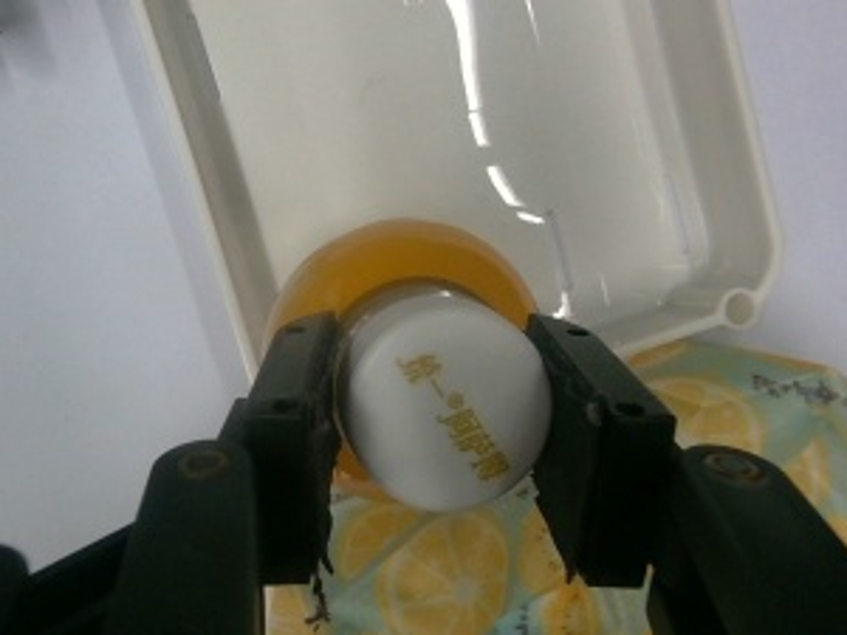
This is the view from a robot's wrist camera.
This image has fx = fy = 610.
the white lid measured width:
3 cm
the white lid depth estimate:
9 cm
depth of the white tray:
25 cm
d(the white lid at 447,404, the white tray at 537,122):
20 cm
